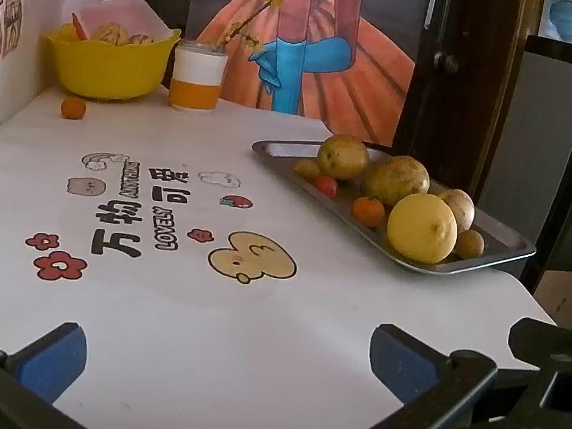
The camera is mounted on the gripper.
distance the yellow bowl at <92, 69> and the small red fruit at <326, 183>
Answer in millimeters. 369
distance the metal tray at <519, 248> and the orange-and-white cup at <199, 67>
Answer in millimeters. 492
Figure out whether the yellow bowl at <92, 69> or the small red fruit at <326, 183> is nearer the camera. small red fruit
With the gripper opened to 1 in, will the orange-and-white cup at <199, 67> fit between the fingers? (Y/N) N.
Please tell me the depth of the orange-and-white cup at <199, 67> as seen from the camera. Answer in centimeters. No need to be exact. 63
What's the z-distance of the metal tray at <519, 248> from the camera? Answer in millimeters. 369
